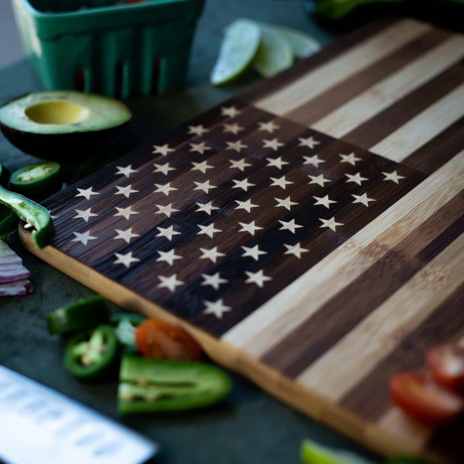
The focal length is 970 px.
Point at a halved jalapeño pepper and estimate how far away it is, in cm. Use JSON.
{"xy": [168, 385], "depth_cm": 44.2}
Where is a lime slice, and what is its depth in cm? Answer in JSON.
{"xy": [236, 51], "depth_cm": 70.5}
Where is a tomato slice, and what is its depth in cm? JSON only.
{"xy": [165, 341], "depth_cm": 45.6}
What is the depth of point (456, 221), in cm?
52.4
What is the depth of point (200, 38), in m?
0.754
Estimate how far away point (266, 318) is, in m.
0.463
